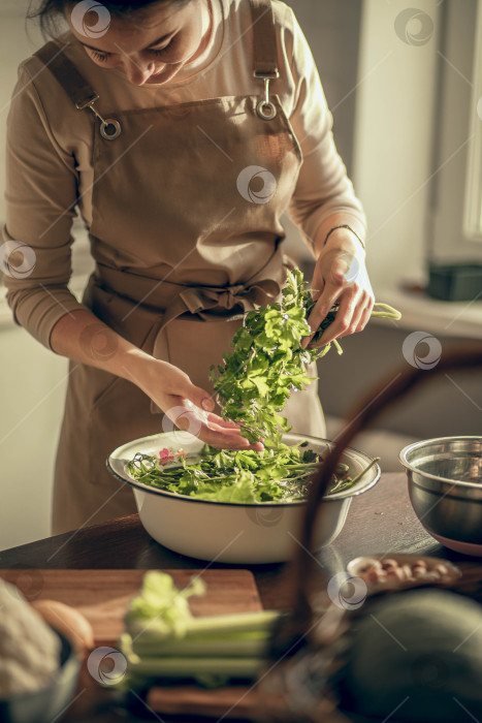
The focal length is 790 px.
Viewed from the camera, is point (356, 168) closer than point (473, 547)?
No

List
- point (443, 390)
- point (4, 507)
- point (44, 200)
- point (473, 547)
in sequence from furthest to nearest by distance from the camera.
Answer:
point (443, 390) > point (4, 507) > point (44, 200) > point (473, 547)

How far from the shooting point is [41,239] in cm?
143

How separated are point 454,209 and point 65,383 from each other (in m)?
1.53

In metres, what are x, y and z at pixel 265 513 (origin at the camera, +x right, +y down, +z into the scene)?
(0.03, 0.19, 0.98)

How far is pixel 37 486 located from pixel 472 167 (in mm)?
1840

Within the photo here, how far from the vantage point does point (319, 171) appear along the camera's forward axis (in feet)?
5.17

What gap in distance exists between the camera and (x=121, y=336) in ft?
4.88

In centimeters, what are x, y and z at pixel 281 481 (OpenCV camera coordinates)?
(6, 17, 111)

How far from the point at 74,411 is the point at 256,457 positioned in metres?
0.61

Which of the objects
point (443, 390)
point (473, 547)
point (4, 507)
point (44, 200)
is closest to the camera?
point (473, 547)

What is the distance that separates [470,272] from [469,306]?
0.38ft

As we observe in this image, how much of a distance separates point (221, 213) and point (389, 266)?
162 centimetres

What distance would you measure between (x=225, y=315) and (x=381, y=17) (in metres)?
1.63

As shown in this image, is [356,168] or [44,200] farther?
[356,168]

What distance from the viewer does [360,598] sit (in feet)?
2.76

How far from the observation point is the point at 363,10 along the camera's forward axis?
262 centimetres

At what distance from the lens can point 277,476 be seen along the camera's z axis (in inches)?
43.1

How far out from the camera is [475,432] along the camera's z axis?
2.67m

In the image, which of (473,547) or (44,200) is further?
(44,200)

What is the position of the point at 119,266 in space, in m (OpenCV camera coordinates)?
(-0.23, -0.18, 1.50)

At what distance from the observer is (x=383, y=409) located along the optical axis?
72 centimetres

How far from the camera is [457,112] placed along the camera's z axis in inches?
110
